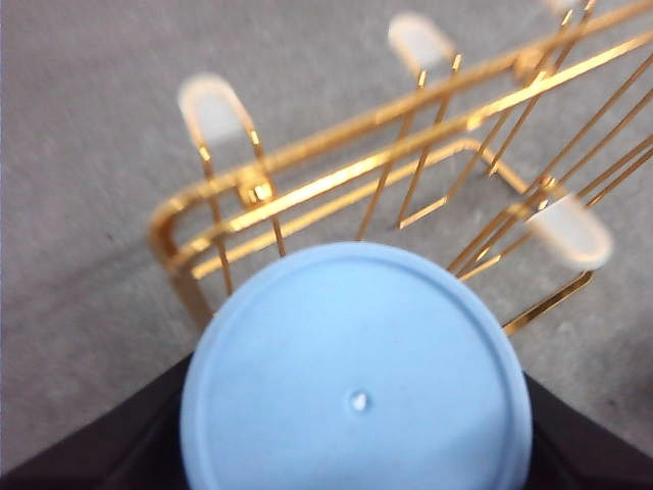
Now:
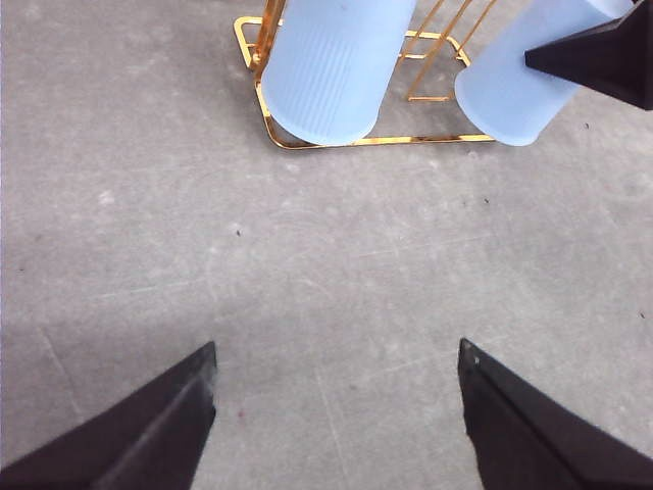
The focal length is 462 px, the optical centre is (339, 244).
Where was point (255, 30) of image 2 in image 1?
[214, 280]
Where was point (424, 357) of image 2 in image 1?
out of view
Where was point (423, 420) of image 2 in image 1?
out of view
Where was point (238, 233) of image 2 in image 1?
out of view
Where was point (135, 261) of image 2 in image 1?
out of view
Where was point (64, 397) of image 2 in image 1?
out of view
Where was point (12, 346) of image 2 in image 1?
out of view
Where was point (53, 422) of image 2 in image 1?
out of view
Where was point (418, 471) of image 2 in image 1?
out of view
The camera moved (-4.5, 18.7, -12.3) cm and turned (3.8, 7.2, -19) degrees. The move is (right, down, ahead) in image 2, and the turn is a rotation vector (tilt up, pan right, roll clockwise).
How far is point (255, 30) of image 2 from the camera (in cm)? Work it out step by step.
Same point in image 1: (214, 280)
Lens distortion: small
Corrected for the turn = (214, 280) rotated by (-3.8, -7.2, 19) degrees = (139, 258)
Shift in y = 258 - 30 = 228 px
Pixels from centre = 258 - 244 = 14 px
Depth = (focal length · move down - pixels from centre · move ahead) / shift = (462 · 18.7 - 14 · (-12.3)) / 228 = (8639.4 - (-172.2)) / 228 = 8811.6 / 228 = 38.6 cm
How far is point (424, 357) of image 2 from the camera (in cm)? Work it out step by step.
Same point in image 1: out of view, so can't triangulate
Estimated depth ≈ 31.1 cm
